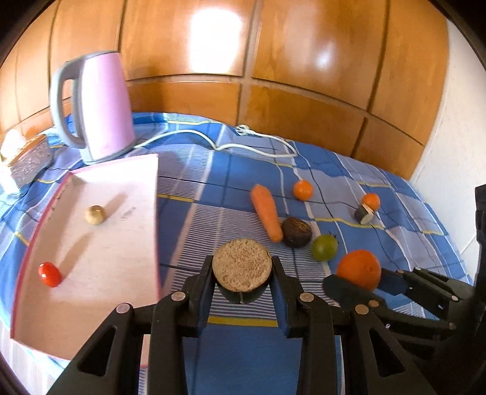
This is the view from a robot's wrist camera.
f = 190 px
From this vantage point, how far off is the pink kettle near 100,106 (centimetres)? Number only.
23.3
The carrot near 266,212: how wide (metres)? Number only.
0.025
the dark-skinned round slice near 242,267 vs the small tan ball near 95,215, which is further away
small tan ball
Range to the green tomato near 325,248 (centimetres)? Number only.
19.5
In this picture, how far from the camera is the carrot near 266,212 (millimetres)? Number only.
233
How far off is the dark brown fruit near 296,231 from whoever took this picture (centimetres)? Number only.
21.3
